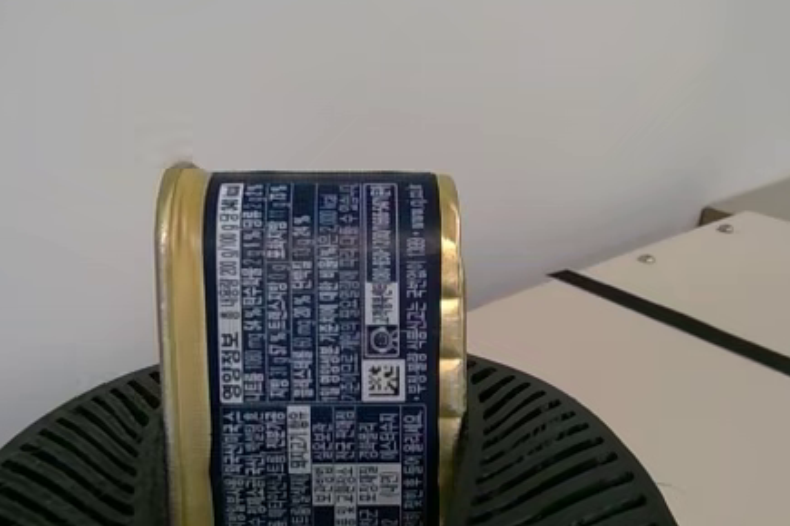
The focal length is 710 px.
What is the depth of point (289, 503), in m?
0.106
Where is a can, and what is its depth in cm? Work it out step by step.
Position in the image: (313, 285)
Edges: (165, 427), (461, 416)
Span in the image = sqrt((461 - 165)**2 + (427 - 416)**2) = 296 px
Physical span ~ 4.4 cm
Depth = focal length * physical span / span in the image = 710 * 4.4 / 296 = 10.6 cm
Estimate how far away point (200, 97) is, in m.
0.397
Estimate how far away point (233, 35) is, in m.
0.391
